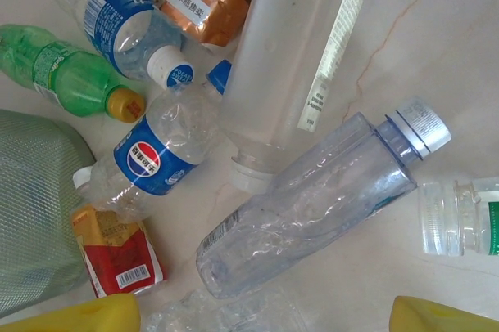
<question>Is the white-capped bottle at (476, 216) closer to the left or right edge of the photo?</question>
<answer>Right.</answer>
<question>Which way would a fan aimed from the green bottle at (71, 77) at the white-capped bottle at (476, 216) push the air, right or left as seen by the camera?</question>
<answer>Right.</answer>
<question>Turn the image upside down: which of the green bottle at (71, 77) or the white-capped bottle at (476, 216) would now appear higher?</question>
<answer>The white-capped bottle.</answer>
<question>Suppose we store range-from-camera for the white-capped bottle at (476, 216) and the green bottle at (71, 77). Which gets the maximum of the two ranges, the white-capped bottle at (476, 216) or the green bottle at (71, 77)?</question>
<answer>The green bottle.</answer>
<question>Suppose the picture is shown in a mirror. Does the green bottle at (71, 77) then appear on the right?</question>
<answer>Yes.</answer>
